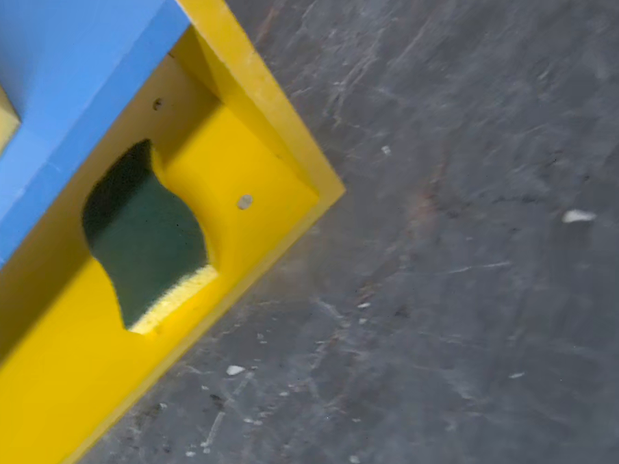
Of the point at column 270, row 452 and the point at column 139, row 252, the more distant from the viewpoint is the point at column 139, row 252.
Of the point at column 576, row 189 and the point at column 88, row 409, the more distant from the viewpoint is the point at column 88, row 409.
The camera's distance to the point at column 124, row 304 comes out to 258 millimeters.
